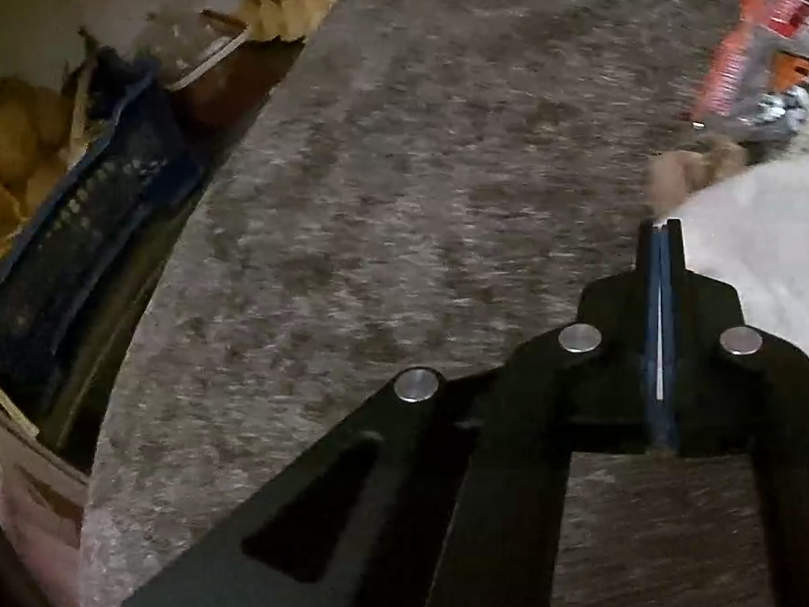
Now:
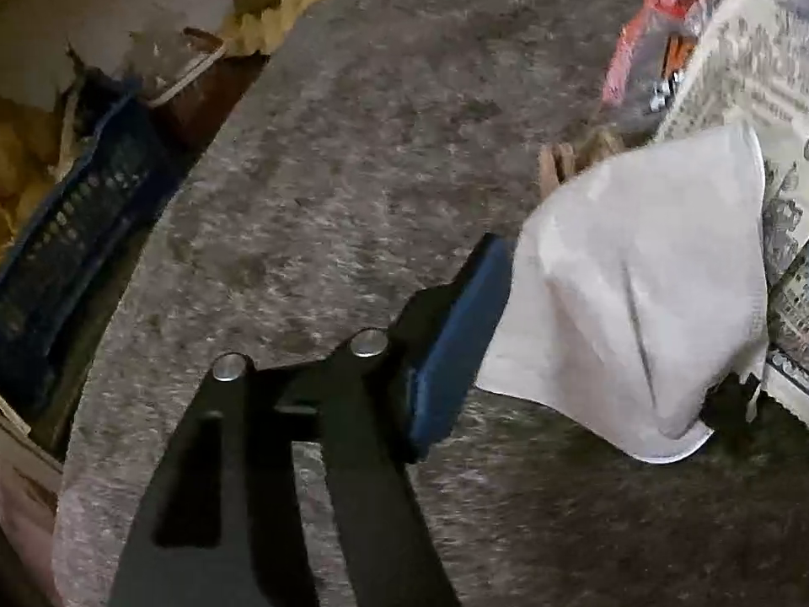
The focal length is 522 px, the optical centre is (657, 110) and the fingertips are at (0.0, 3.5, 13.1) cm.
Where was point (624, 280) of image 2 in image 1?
[767, 280]
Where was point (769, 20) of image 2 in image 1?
out of view
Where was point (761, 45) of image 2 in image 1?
out of view
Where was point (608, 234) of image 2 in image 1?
[751, 238]
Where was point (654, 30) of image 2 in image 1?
[754, 45]
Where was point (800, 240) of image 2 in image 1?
out of view
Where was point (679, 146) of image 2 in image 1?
out of view
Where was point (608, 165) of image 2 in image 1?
[752, 174]
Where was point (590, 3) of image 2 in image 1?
[650, 8]
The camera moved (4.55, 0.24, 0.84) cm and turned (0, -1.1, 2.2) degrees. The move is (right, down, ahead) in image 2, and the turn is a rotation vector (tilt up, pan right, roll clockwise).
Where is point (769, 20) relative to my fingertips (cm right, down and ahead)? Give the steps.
In image 1: out of view, so can't triangulate
Estimated depth ≈ 14.6 cm
Right of the camera = (x - centre x) * depth / focal length = (769 - 657) * 14.6 / 522 = 3.1 cm
Down from the camera = (y - centre y) * depth / focal length = (20 - 110) * 14.6 / 522 = -2.5 cm
From the fingertips = (right, down, depth) - fingertips = (3.1, -2.5, 14.6) - (0.0, 3.5, 13.1) = (3.1, -6.0, 1.5) cm
Between the fingers? no
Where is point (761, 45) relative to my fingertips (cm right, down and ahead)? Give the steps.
In image 1: out of view, so can't triangulate
Estimated depth ≈ 14.6 cm
Right of the camera = (x - centre x) * depth / focal length = (761 - 657) * 14.6 / 522 = 2.9 cm
Down from the camera = (y - centre y) * depth / focal length = (45 - 110) * 14.6 / 522 = -1.8 cm
From the fingertips = (right, down, depth) - fingertips = (2.9, -1.8, 14.6) - (0.0, 3.5, 13.1) = (2.9, -5.3, 1.5) cm
Between the fingers? no
